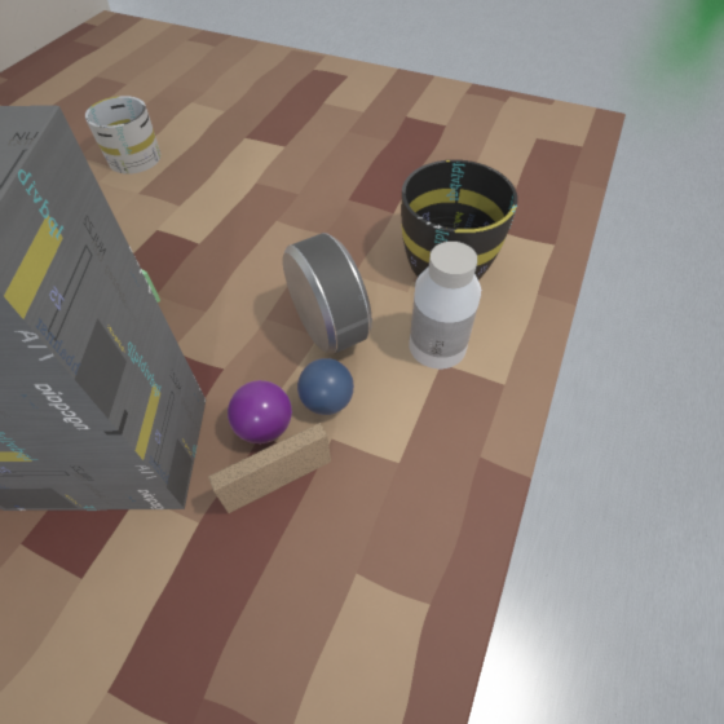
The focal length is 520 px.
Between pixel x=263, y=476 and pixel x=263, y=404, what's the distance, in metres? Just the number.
0.046

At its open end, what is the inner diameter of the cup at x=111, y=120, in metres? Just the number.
0.053

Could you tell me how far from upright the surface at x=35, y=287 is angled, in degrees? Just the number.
0

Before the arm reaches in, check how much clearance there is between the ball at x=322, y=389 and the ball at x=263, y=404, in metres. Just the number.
0.007

